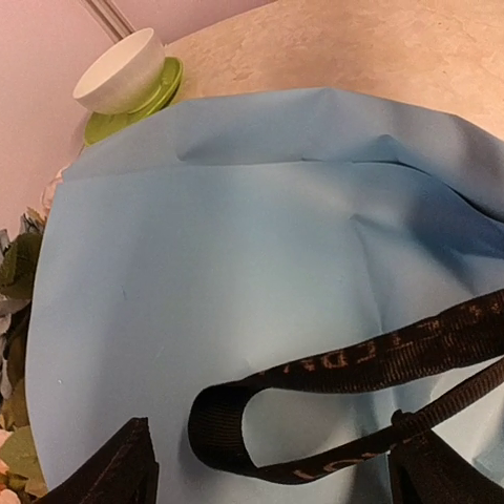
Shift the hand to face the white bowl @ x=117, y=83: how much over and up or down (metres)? Left by 0.154 meters; up by 0.097 meters
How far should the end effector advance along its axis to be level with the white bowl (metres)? About 0.317 meters
